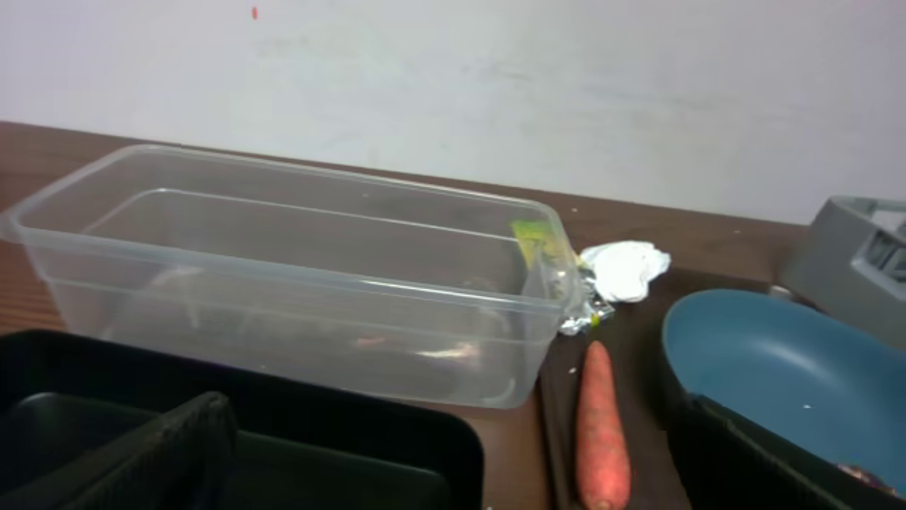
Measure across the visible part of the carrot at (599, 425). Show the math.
True span ~ 2.5 cm
Opposite edges: (578, 425), (620, 425)
Span in pixels = 620 - 578 = 42 px
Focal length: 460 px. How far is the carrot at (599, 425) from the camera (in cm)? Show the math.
Distance = focal length * true span / span in pixels = 460 * 2.5 / 42 = 27.4 cm
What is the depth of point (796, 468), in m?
0.065
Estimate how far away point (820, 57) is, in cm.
54.5
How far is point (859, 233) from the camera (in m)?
0.437
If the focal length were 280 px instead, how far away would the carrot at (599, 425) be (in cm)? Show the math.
Distance = focal length * true span / span in pixels = 280 * 2.5 / 42 = 16.7 cm
